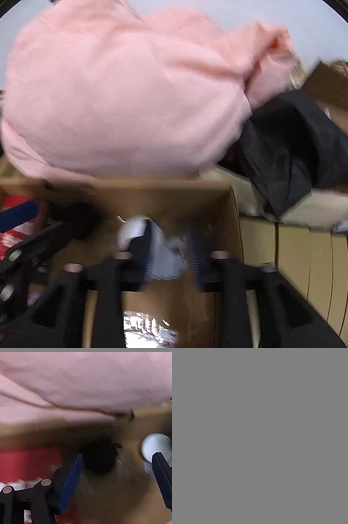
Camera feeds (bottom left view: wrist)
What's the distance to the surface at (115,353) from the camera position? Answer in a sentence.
Seen from the camera, the surface at (115,353) lies at a depth of 97 mm.

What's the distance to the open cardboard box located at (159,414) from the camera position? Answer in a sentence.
Seen from the camera, the open cardboard box located at (159,414) lies at a depth of 156 mm.

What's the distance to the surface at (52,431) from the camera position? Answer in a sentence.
Seen from the camera, the surface at (52,431) lies at a depth of 139 mm.

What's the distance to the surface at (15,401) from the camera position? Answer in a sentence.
Seen from the camera, the surface at (15,401) lies at a depth of 126 mm.

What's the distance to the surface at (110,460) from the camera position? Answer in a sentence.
Seen from the camera, the surface at (110,460) lies at a depth of 170 mm.

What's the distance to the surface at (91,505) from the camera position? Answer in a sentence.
Seen from the camera, the surface at (91,505) lies at a depth of 155 mm.

